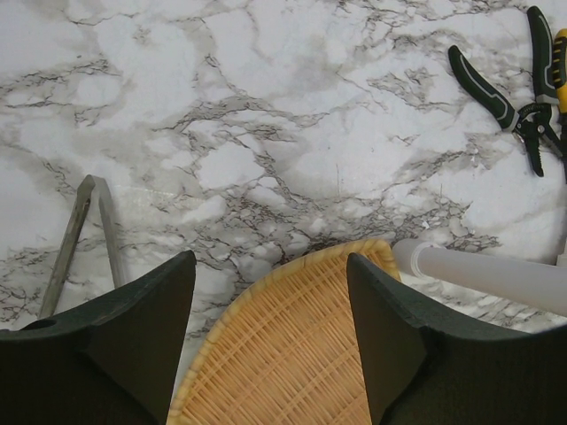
What is the depth value of the spot at pixel 168,89 in millimetres? A rough figure will do. Spell it out.

three hundred one millimetres

how far away is the spot at pixel 17,275 from the camera in this shot
Answer in millimetres. A rough figure will do. Spell it out.

two hundred eighty-two millimetres

Estimate how far from the lens the spot at pixel 414,27 is. Answer in millimetres. A rough figure will do. Spell it out.

three hundred forty-two millimetres

depth of the spot at pixel 27,174
Answer in millimetres. A rough figure will do. Spell it out.

two hundred eighty-two millimetres

How far from the camera would you say the spot at pixel 477,166 is in millimetres? A rough figure will do. Spell it out.

three hundred fifty-nine millimetres

